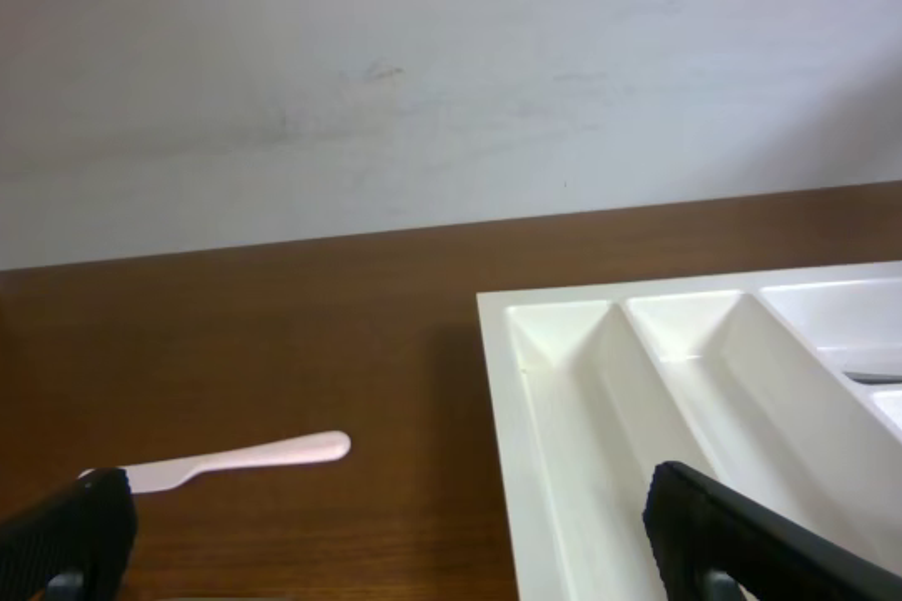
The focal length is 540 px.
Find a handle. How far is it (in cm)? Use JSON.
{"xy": [316, 448], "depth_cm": 33.2}
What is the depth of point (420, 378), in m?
0.381
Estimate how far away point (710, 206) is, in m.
0.566
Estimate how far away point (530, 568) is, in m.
0.198
